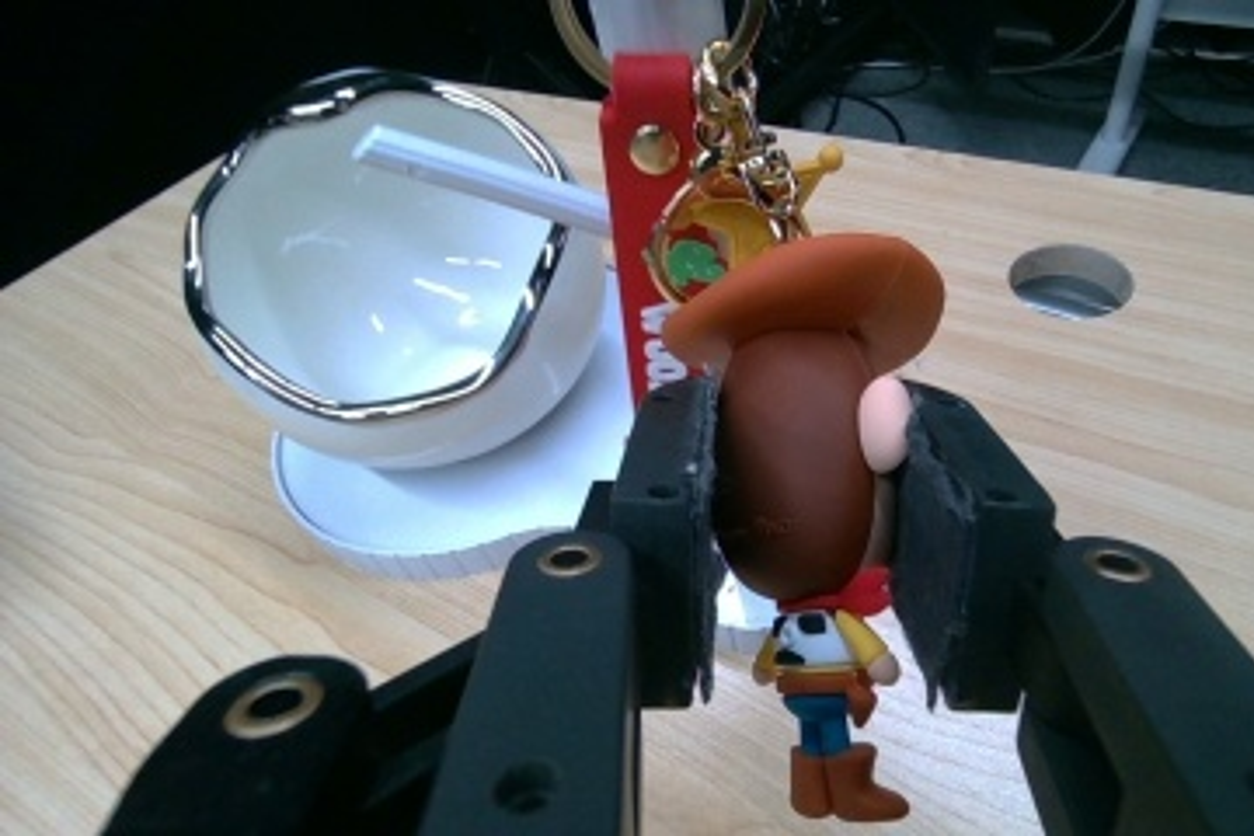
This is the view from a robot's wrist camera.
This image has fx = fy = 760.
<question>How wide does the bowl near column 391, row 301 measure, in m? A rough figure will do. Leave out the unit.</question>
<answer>0.13</answer>
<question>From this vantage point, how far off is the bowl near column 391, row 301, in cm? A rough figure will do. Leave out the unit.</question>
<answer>30</answer>
